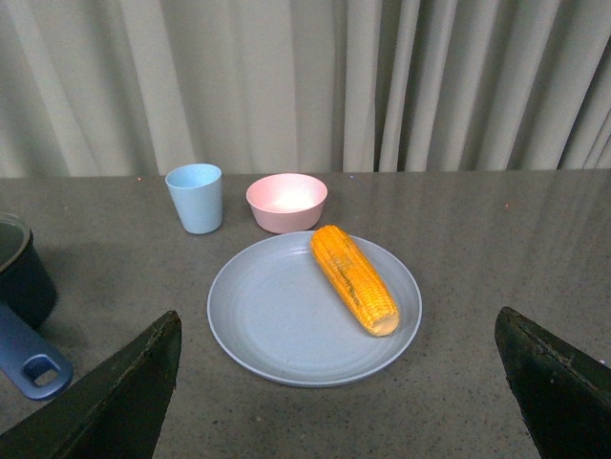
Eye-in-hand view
What's the depth of the plate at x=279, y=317 in this frame, in cm? Round it. Answer in a sentence. -> The estimated depth of the plate from the camera is 41 cm.
What's the depth of the corn in this frame, in cm? Round it. Answer in a sentence. -> The estimated depth of the corn from the camera is 41 cm.
Which way is the plate from the gripper, left or right? Answer in a sentence. -> With respect to the fingers, the plate is located on the left.
I need to line up with the corn. How far sideways, in cm? Round it. Answer in a sentence. -> Centering the tool tip on the corn calls for a sideways translation of 4 cm right.
